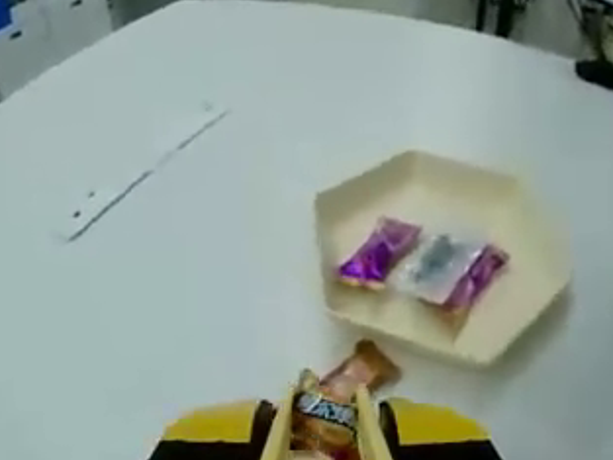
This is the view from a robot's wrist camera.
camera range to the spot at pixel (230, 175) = 44 cm
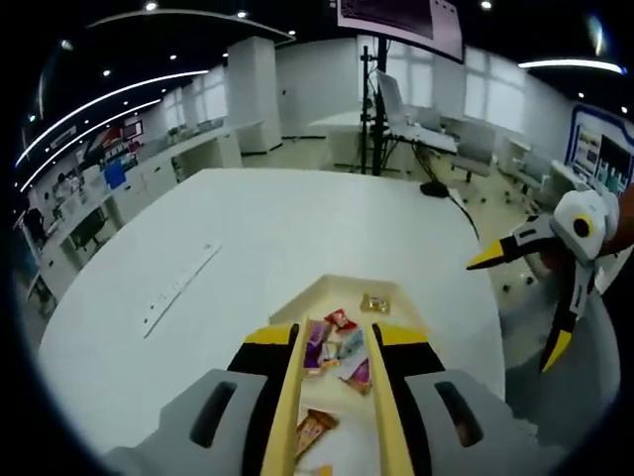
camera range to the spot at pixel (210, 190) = 70 cm
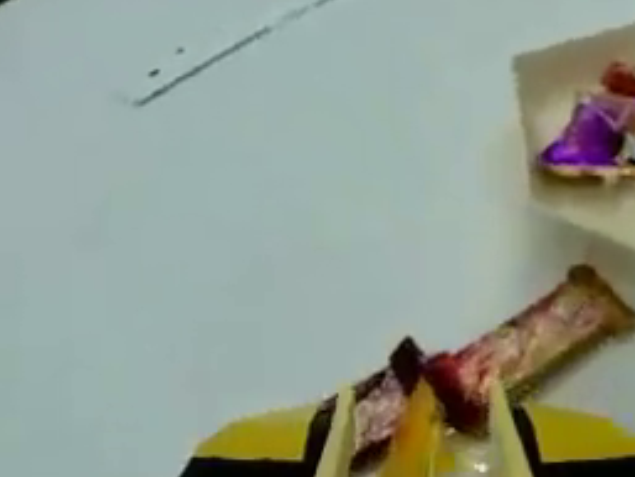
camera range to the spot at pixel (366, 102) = 31 cm
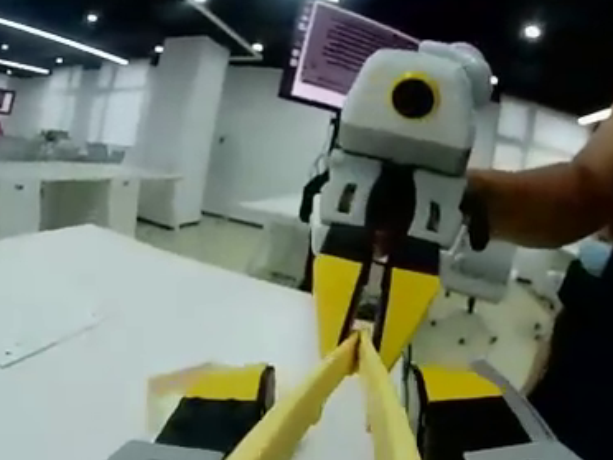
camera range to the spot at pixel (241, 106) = 492 cm
